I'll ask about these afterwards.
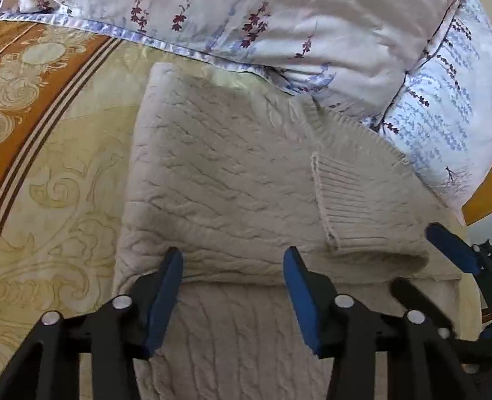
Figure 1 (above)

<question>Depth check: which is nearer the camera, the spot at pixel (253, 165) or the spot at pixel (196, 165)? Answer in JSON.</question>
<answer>{"estimate": "spot at pixel (196, 165)"}</answer>
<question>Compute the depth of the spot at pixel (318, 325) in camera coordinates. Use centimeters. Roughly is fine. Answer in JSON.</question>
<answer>{"estimate_cm": 7}</answer>
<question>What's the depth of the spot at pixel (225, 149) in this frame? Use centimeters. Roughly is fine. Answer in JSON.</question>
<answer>{"estimate_cm": 17}</answer>
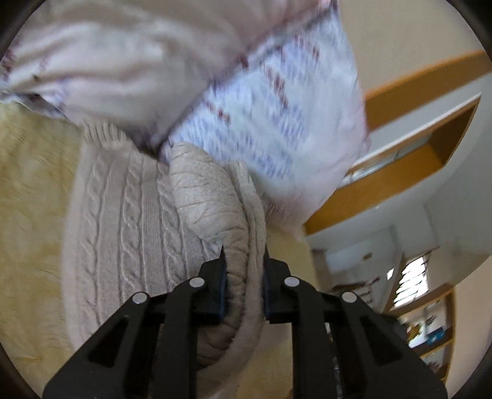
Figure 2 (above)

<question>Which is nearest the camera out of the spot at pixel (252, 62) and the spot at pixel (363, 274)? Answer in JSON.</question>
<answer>{"estimate": "spot at pixel (252, 62)"}</answer>
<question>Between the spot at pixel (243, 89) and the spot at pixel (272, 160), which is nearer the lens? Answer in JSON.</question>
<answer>{"estimate": "spot at pixel (243, 89)"}</answer>
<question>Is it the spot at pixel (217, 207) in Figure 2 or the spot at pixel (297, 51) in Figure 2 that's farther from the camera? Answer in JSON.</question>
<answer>{"estimate": "spot at pixel (297, 51) in Figure 2"}</answer>
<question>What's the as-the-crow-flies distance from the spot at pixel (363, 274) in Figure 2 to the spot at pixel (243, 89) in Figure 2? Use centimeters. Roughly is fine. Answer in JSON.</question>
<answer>{"estimate_cm": 503}</answer>
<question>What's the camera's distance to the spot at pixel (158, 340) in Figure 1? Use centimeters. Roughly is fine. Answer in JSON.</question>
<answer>{"estimate_cm": 7}</answer>
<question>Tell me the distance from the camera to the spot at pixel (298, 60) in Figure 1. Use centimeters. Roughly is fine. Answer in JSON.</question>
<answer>{"estimate_cm": 22}</answer>
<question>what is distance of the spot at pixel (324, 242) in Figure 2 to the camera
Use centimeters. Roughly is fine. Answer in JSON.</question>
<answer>{"estimate_cm": 395}</answer>
